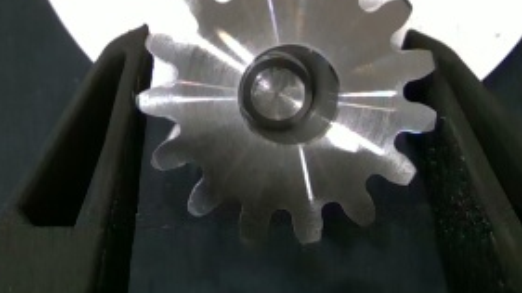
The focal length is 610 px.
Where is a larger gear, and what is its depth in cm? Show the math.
Location: (288, 108)
Opposite edges: (138, 99), (401, 90)
Size in the image = √((401 - 138)² + (99 - 90)²) = 263 px
Physical size ≈ 4.2 cm
Distance from the camera = focal length · physical size / size in the image = 610 · 4.2 / 263 = 9.7 cm
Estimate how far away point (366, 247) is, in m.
0.157
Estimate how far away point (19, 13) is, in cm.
15.5
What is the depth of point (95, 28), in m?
0.144
